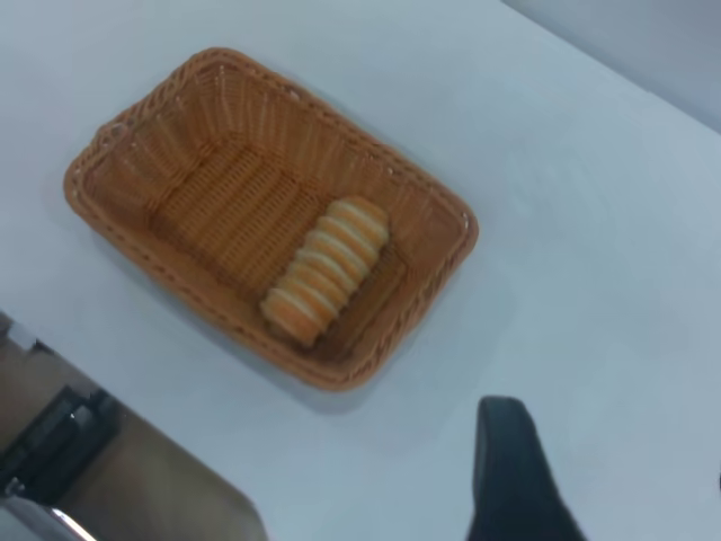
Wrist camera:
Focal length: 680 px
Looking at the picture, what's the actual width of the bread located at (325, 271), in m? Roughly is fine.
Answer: around 0.06 metres
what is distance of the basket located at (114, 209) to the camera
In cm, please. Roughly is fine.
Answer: around 58 centimetres
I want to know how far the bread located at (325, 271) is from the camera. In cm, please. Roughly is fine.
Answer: around 56 centimetres
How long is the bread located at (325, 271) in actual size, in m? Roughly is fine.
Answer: around 0.14 metres
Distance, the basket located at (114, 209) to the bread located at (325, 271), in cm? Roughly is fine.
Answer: around 18 centimetres
